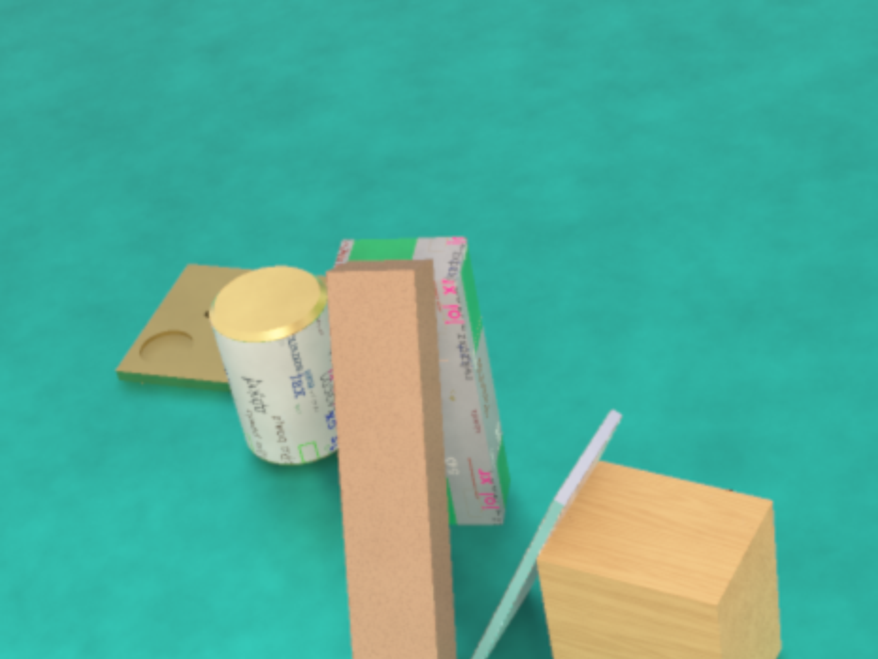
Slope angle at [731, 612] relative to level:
90 deg
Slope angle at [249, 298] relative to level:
0 deg
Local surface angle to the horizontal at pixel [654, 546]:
0 deg
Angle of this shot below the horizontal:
38 deg
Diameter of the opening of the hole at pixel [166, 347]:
4 centimeters
